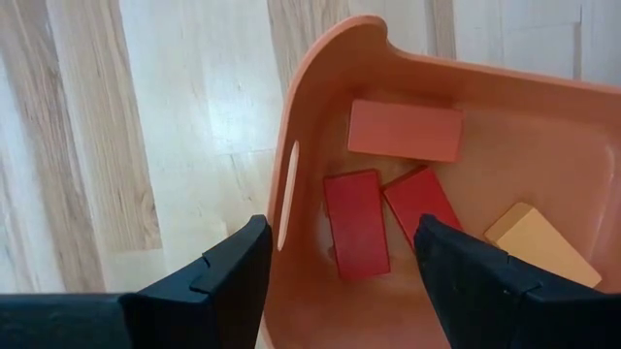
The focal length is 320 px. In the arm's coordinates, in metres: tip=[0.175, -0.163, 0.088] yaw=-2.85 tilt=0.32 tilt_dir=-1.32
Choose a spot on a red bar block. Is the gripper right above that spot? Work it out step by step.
Red bar block: pixel (352, 189)
Where the gripper would land: (329, 205)
Offset right in the picture ≈ 0.014 m
Offset up in the picture ≈ 0.009 m
Picture right, in the arm's axes = (cos(yaw), sin(yaw)) = (cos(-2.85), sin(-2.85)) = (-0.958, -0.287)
Picture up, in the arm's axes = (-sin(yaw), cos(yaw)) = (0.287, -0.958)
Move = offset right * picture right + offset up * picture up = 0.014 * (-0.958, -0.287) + 0.009 * (0.287, -0.958) = (-0.011, -0.013) m
New position = tip + move = (0.175, -0.163) + (-0.011, -0.013) = (0.164, -0.176) m
Distance to move = sqrt((-0.011)^2 + (-0.013)^2) = 0.017 m
Lined up (within 0.02 m)? 0.017 < 0.02, so yes
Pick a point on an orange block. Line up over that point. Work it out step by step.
Orange block: pixel (395, 130)
Where the gripper would land: (329, 205)
Offset right in the picture ≈ 0.037 m
Offset up in the picture ≈ 0.043 m
Picture right, in the arm's axes = (cos(yaw), sin(yaw)) = (cos(-2.85), sin(-2.85)) = (-0.958, -0.287)
Picture up, in the arm's axes = (-sin(yaw), cos(yaw)) = (0.287, -0.958)
Move = offset right * picture right + offset up * picture up = 0.037 * (-0.958, -0.287) + 0.043 * (0.287, -0.958) = (-0.023, -0.052) m
New position = tip + move = (0.175, -0.163) + (-0.023, -0.052) = (0.152, -0.215) m
Distance to move = sqrt((-0.023)^2 + (-0.052)^2) = 0.057 m
Lined up before moving (within 0.02 m)? 0.057 >= 0.02, so no
